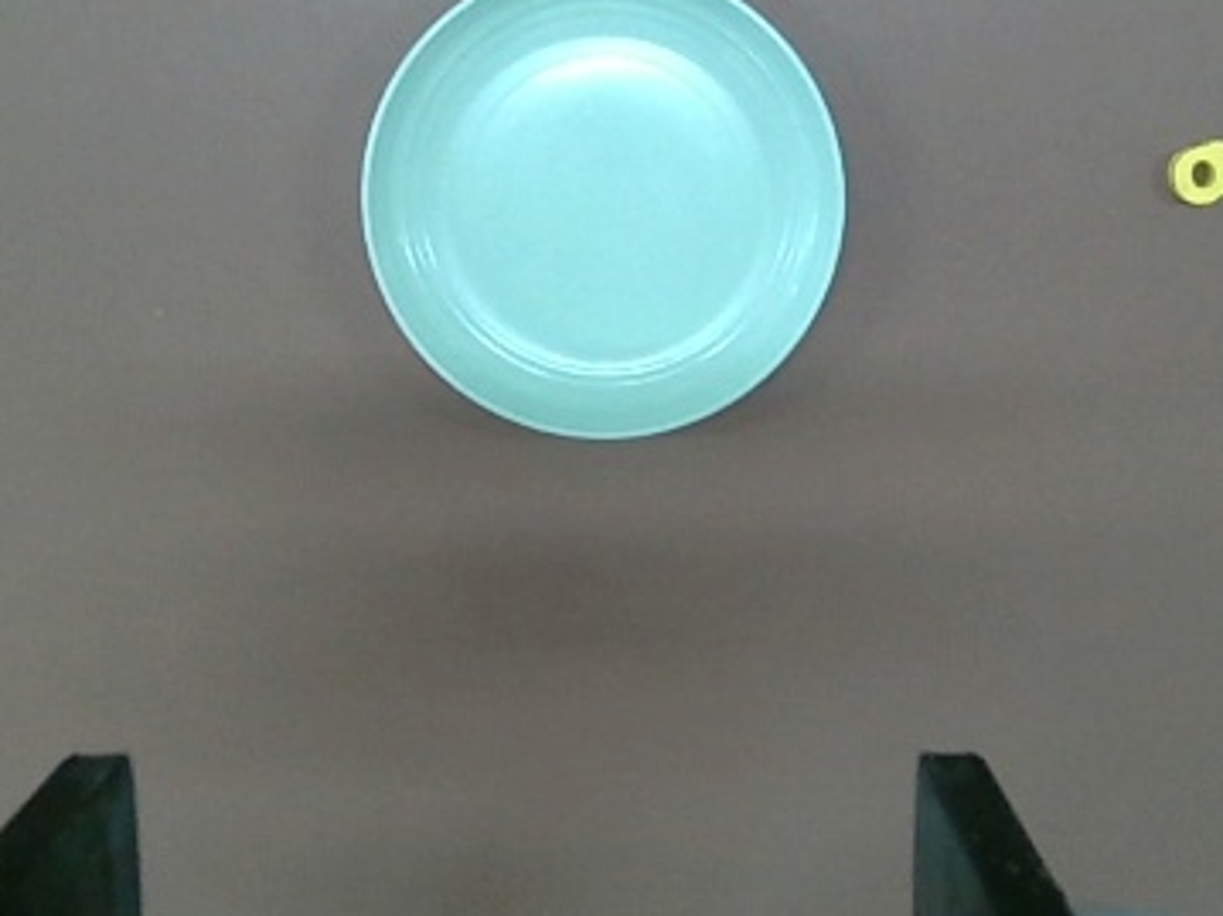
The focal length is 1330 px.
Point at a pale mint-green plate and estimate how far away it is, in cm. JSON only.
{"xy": [597, 175], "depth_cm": 55.4}
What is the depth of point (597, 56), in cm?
54.6
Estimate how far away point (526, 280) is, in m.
0.561
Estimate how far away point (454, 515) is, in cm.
58.5
